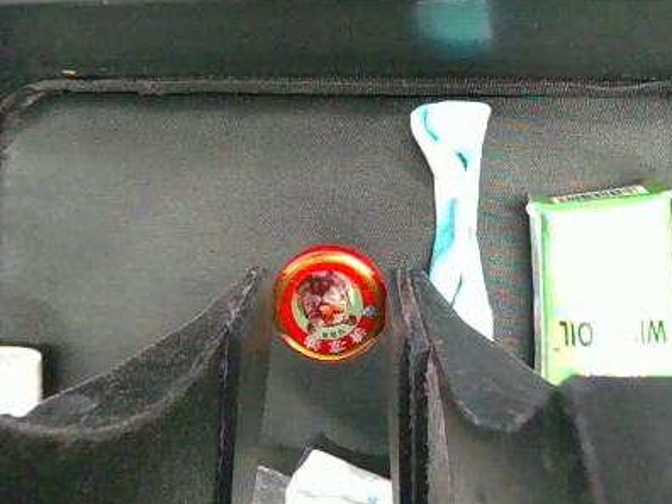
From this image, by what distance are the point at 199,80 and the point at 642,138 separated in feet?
0.413

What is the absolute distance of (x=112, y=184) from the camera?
0.209m

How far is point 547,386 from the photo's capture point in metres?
0.080

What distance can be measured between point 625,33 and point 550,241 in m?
0.052

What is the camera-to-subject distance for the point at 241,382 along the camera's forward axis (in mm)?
95

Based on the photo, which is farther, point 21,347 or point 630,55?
point 21,347

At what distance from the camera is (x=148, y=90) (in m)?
0.202

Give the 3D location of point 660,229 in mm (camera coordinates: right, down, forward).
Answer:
(77, -5, 154)

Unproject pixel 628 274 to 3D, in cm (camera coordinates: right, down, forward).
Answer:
(6.9, 0.5, 15.5)

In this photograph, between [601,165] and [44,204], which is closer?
[601,165]

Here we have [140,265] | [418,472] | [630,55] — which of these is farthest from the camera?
[140,265]

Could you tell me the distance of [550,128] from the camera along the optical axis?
0.179 meters

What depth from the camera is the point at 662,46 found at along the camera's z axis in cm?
13.8

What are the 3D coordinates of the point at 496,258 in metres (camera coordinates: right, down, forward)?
(0.044, 0.002, 0.184)

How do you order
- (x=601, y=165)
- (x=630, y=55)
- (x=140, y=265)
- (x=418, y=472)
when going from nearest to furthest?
(x=418, y=472)
(x=630, y=55)
(x=601, y=165)
(x=140, y=265)

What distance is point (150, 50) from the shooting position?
0.546 feet

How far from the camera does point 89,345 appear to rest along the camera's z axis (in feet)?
0.695

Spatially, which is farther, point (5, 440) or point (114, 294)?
point (114, 294)

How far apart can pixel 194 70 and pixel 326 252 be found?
0.074m

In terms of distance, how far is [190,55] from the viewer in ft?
0.558

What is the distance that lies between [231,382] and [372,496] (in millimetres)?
102

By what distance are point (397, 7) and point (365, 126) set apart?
67mm

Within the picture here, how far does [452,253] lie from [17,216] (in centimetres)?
13.9
